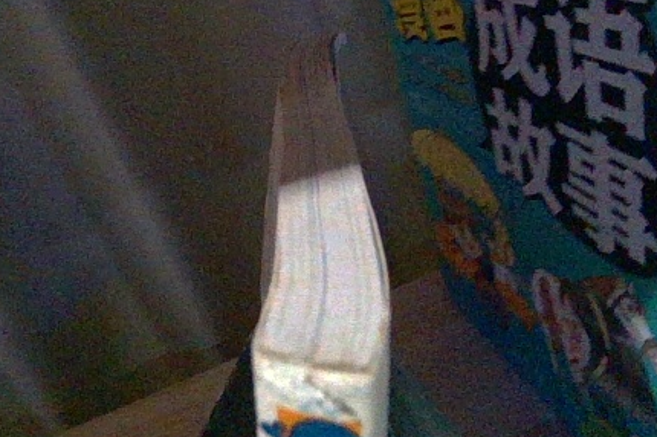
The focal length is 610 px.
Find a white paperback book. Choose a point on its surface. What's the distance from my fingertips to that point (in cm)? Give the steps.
Where the fingertips would meet: at (306, 327), depth ≈ 10.2 cm
White paperback book: at (323, 329), depth ≈ 6.5 cm
Forward = object depth - fingertip depth = 6.5 - 10.2 = -3.7 cm
Right of the fingertips ≈ -0.1 cm
Down from the fingertips ≈ -0.8 cm
Distance = sqrt(forward^2 + right^2 + down^2) = sqrt((-3.7)^2 + (-0.1)^2 + (-0.8)^2) = 3.8 cm
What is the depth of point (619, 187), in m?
0.162
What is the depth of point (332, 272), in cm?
7.2
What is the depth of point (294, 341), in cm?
6.4
